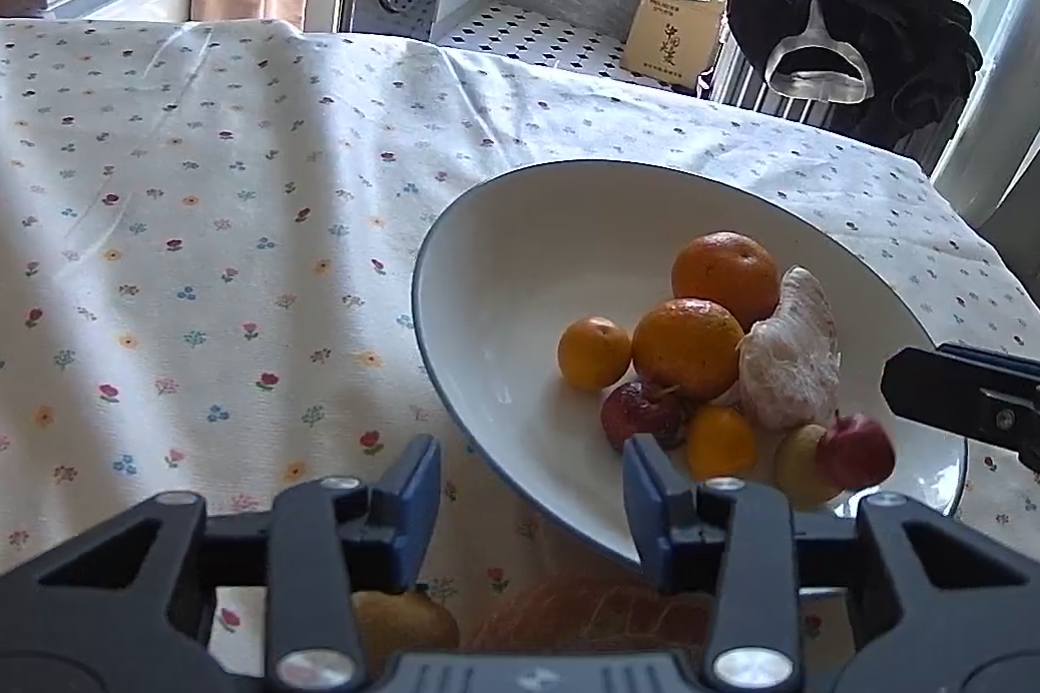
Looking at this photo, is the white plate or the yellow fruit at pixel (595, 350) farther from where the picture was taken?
Probably the white plate.
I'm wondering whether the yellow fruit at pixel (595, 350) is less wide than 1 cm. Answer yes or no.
No.
